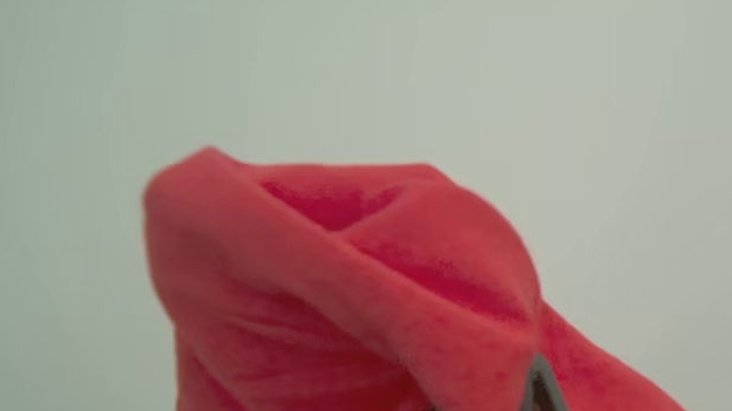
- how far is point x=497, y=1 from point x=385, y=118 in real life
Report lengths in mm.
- roughly 120 mm
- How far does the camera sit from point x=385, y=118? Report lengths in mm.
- Roughly 467 mm from the viewpoint.
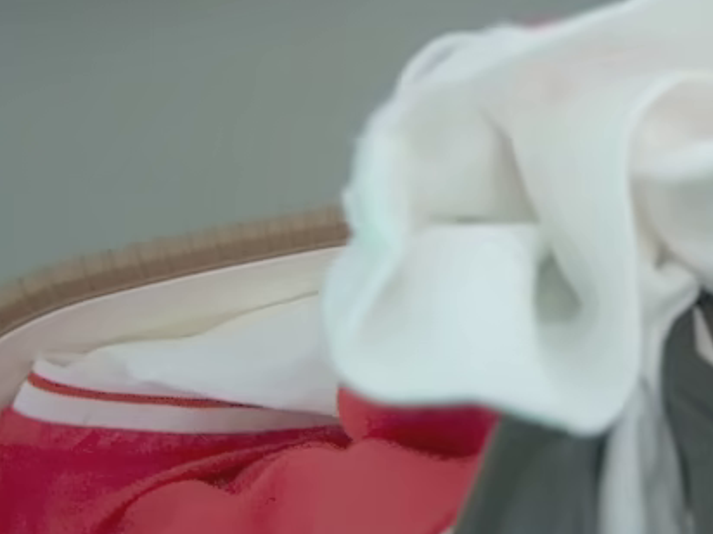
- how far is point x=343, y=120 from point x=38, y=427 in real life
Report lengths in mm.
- roughly 235 mm
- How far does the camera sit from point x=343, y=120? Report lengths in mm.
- Roughly 464 mm from the viewpoint.
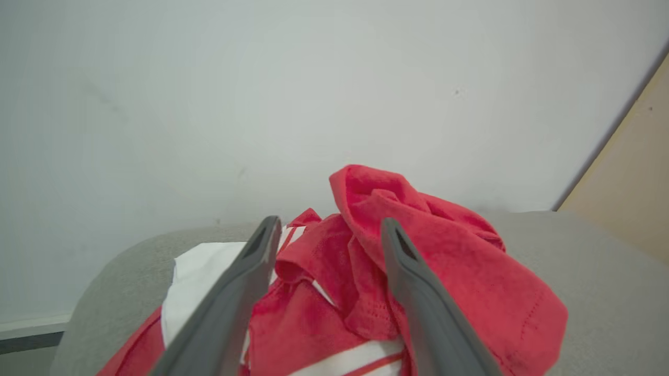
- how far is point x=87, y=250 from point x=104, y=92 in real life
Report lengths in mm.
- roughly 237 mm
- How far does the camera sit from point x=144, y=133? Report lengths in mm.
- Roughly 309 mm from the viewpoint.
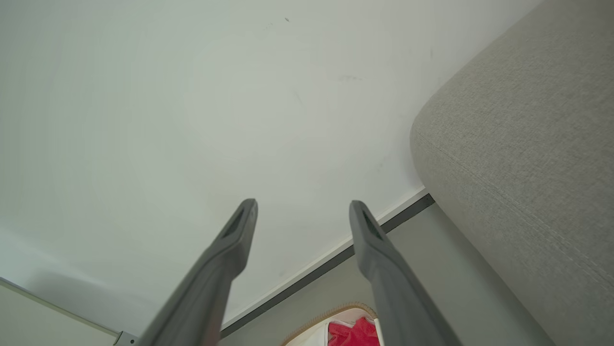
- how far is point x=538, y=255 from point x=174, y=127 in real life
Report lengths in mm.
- roughly 652 mm
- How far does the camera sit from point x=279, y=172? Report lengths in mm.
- Roughly 611 mm from the viewpoint.
